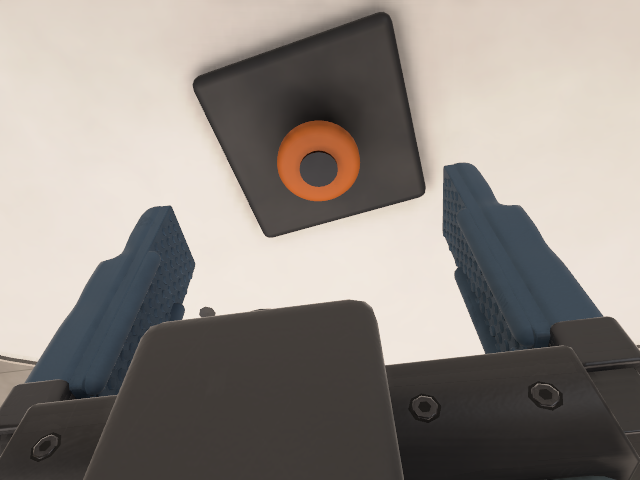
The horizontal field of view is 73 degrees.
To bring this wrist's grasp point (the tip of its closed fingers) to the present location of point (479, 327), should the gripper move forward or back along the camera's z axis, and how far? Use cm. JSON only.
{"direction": "back", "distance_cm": 3.9}

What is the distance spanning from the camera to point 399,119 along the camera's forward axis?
220mm

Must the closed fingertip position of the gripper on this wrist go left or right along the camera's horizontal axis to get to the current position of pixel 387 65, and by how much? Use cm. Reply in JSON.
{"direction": "right", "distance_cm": 3.5}

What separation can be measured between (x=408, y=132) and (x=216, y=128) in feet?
0.323

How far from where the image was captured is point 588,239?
281 millimetres

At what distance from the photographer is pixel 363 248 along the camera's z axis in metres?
0.282

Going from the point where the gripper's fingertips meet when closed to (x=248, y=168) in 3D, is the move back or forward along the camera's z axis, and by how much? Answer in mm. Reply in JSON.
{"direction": "forward", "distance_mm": 77}

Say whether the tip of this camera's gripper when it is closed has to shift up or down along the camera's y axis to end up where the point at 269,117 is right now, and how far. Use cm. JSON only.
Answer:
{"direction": "up", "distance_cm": 5.4}

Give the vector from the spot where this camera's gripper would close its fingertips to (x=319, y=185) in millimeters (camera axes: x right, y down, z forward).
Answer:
(3, -18, 52)

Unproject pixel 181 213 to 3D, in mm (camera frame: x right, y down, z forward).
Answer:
(-84, -16, 263)

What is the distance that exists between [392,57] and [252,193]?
101 millimetres

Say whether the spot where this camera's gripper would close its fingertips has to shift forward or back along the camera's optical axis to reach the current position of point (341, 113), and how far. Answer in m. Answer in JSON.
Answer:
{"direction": "forward", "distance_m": 0.059}

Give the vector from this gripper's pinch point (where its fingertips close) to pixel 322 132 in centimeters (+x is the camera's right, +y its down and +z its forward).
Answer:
(0.5, -4.1, 3.8)

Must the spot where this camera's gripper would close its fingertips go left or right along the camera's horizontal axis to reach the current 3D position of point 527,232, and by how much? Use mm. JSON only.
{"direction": "right", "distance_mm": 56}

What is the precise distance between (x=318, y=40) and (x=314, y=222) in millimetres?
99

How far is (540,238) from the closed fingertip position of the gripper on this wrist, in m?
0.077

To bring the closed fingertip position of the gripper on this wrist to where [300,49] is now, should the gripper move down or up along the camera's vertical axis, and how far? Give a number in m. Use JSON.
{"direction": "up", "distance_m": 0.080}

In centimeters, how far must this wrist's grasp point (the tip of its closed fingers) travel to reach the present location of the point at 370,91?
8.8

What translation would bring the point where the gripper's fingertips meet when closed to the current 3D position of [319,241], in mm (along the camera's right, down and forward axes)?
(3, 9, 120)

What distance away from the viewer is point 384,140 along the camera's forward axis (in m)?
0.226
